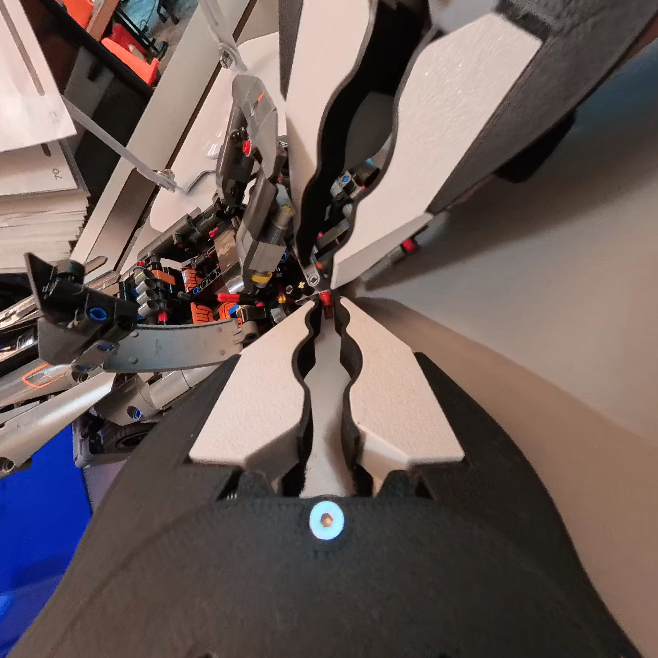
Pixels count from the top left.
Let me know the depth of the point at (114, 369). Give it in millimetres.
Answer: 116 mm
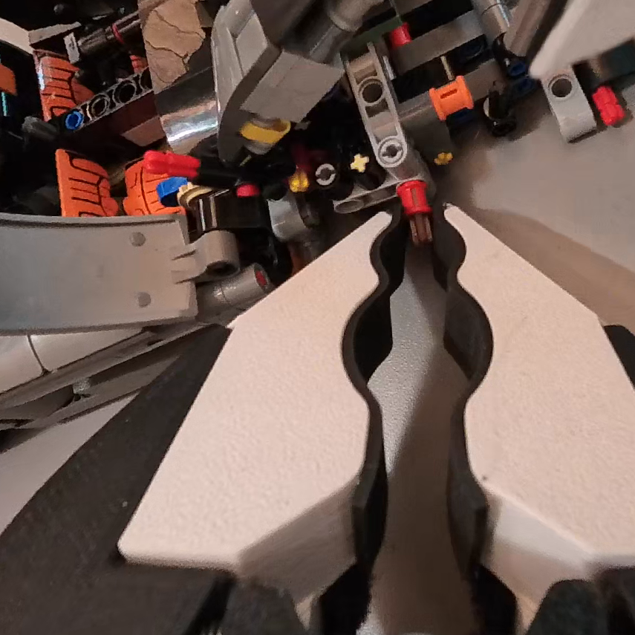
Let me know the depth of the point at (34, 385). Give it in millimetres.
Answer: 148 mm
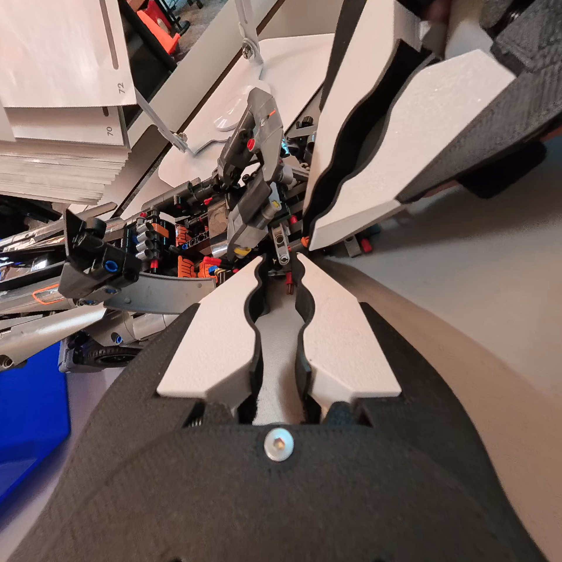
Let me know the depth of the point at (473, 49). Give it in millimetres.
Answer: 72 mm
